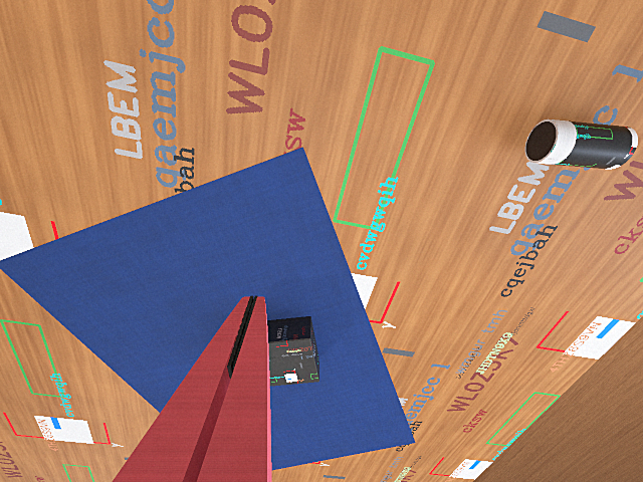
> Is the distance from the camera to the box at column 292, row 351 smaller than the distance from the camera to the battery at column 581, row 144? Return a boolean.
False
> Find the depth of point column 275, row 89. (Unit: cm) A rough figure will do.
18 cm
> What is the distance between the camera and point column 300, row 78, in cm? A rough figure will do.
18 cm
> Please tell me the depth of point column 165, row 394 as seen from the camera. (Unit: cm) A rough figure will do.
33 cm
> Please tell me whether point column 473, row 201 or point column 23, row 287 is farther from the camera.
Point column 23, row 287
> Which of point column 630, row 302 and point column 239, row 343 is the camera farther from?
Point column 630, row 302
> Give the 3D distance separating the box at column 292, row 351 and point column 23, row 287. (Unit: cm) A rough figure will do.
24 cm
